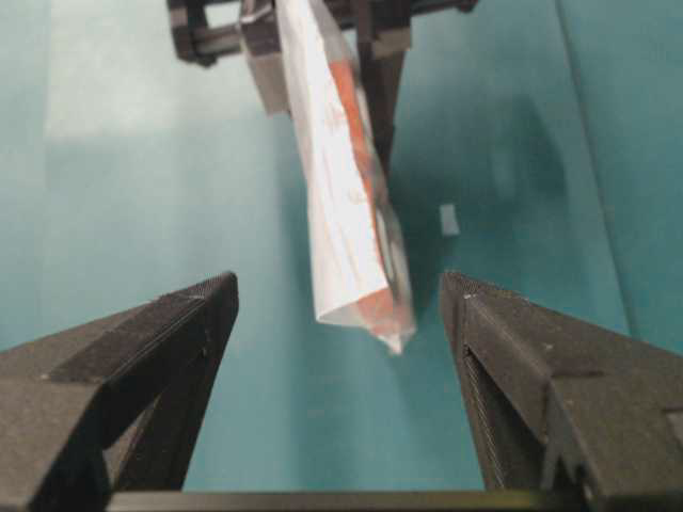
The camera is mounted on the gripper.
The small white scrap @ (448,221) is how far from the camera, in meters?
0.393 m.
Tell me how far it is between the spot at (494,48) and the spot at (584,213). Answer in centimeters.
11.5 cm.
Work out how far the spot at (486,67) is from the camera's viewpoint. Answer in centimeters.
41.3 cm.
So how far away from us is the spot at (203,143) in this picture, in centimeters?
43.2 cm.
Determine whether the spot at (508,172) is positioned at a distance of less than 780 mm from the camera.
Yes.
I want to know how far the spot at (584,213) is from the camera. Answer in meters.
0.381 m.
